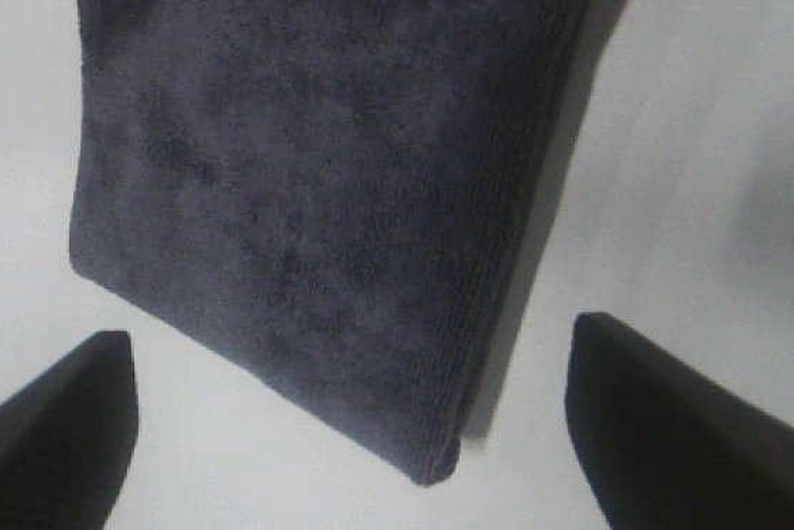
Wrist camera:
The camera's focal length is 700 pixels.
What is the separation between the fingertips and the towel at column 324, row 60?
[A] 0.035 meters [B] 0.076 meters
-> B
